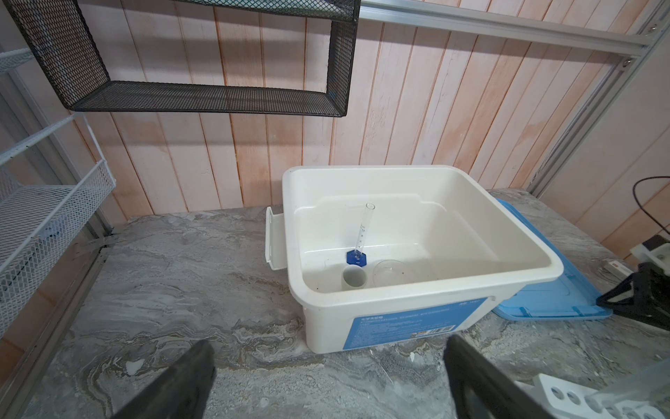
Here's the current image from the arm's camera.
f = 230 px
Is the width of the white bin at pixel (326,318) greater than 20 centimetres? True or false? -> true
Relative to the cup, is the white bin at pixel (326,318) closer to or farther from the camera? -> closer
